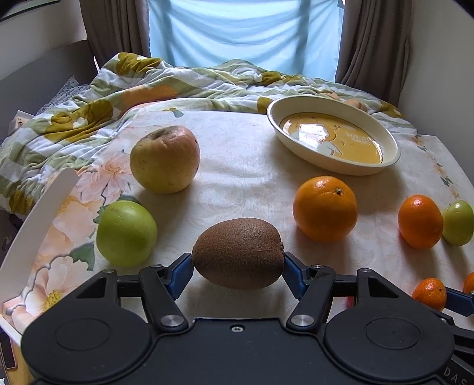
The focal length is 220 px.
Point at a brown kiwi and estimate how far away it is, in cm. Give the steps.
Pixel: (238, 253)
Edge pixels: (191, 257), (283, 251)
Size in the image = √((283 − 191)² + (257 − 251)²) = 92 px
Real size ≈ 5.5 cm
Depth = focal length × real size / size in the image = 220 × 5.5 / 92 = 13.2 cm
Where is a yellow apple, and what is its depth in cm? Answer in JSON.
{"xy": [164, 158], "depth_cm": 17.8}
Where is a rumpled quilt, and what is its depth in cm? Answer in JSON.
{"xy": [89, 104], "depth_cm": 69.6}
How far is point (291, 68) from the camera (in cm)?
123.4
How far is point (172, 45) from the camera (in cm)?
117.0
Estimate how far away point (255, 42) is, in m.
1.130
